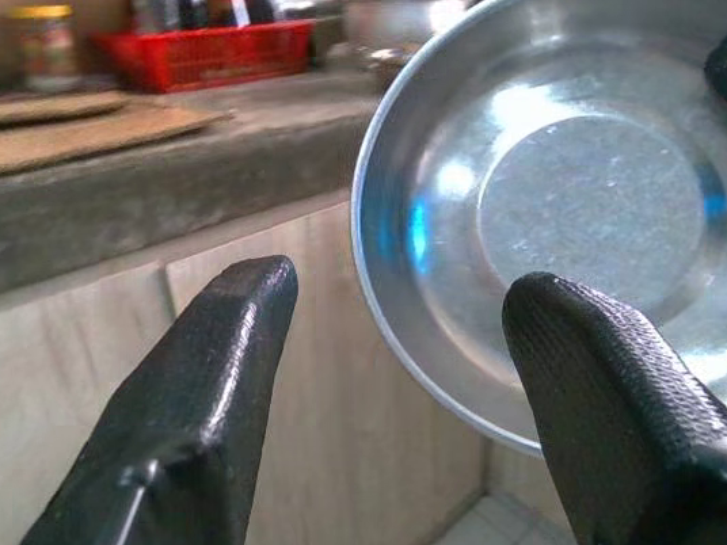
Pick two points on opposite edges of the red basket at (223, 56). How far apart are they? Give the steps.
Real size ≈ 30.3 cm
Opposite edges: (113, 64), (308, 51)
Size in the image = √((308 - 113)² + (64 - 51)²) = 195 px
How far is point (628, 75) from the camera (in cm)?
18.6
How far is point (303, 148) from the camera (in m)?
0.542
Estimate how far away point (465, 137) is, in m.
0.203
